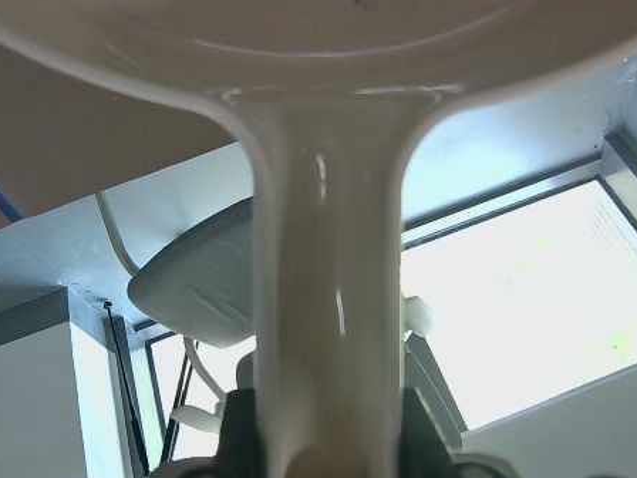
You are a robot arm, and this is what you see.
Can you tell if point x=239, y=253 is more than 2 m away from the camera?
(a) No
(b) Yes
(a)

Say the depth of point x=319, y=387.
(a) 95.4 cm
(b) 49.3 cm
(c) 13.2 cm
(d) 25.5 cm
(c)

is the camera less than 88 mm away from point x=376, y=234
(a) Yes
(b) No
(b)

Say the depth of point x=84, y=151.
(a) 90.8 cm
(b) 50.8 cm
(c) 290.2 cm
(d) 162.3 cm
(b)

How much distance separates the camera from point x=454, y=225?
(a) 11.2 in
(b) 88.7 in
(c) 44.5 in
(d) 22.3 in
(b)

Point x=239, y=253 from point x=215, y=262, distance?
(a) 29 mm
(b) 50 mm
(b)

